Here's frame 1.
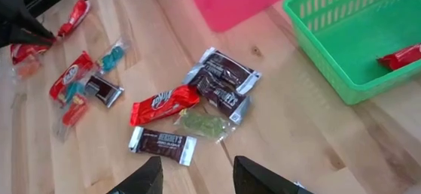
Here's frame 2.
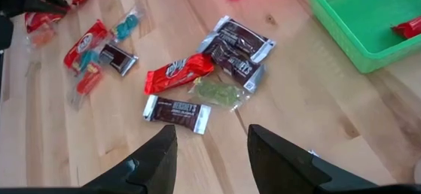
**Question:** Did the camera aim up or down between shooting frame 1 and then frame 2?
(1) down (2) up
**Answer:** (1)

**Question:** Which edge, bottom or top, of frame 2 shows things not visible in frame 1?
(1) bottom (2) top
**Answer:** (1)

